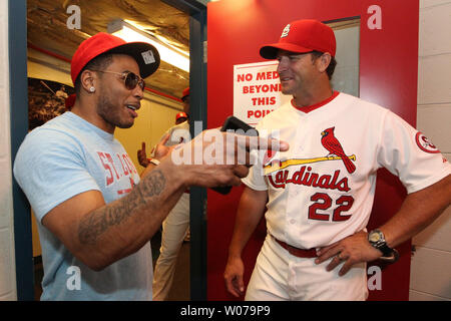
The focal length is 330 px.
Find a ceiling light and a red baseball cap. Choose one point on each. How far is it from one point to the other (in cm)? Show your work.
Ceiling light: at (149, 38), depth ≈ 225.6 cm
Red baseball cap: at (114, 46), depth ≈ 92.4 cm
Gap in the image plane ≈ 56.3 cm
Depth gap = 225.6 - 92.4 = 133.2 cm
Total distance = sqrt(gap in the image plane^2 + depth gap^2) = sqrt(56.3^2 + 133.2^2) = 144.6 cm
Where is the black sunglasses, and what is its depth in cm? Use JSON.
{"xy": [129, 79], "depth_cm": 97.0}
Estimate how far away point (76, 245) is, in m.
0.630
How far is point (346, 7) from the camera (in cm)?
116.0
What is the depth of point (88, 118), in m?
0.914
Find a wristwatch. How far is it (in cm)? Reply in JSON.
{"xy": [382, 246], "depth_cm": 89.8}
